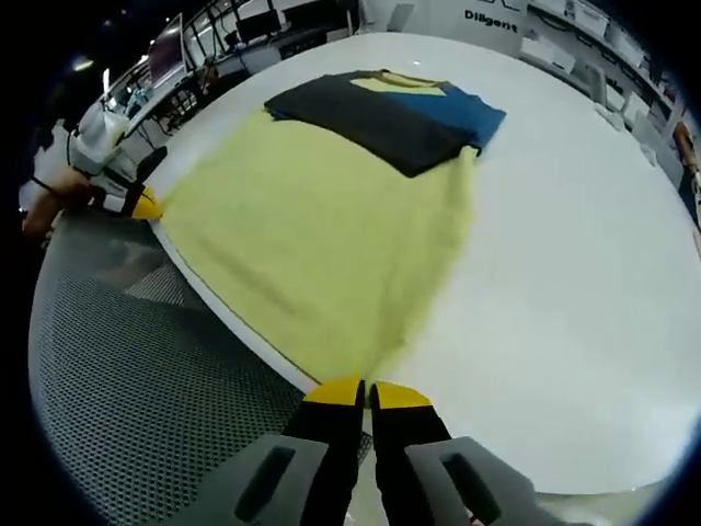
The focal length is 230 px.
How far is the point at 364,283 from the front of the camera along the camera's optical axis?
0.503 feet

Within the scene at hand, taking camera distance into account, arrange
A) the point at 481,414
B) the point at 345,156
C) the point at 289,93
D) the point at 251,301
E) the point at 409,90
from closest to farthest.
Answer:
1. the point at 481,414
2. the point at 251,301
3. the point at 345,156
4. the point at 409,90
5. the point at 289,93

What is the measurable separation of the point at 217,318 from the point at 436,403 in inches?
6.75

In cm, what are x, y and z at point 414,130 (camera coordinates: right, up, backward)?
(5.5, 15.3, -20.9)

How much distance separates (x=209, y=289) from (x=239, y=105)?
1.365 ft

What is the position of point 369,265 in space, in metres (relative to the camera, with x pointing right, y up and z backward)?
(0.005, 0.006, -0.158)

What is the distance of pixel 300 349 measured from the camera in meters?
0.141

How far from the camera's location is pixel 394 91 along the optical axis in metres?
0.256

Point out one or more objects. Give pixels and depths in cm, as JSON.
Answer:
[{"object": "T-shirt", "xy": [329, 219], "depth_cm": 17.7}]

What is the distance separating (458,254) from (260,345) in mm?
153

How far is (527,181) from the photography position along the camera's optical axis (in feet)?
0.577

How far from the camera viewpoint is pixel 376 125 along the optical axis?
8.62 inches

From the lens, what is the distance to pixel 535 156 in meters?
0.191

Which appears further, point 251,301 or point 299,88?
point 299,88

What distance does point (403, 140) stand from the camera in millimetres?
204

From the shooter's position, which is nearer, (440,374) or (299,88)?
(440,374)

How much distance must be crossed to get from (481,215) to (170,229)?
1.098 feet

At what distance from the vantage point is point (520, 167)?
184 millimetres
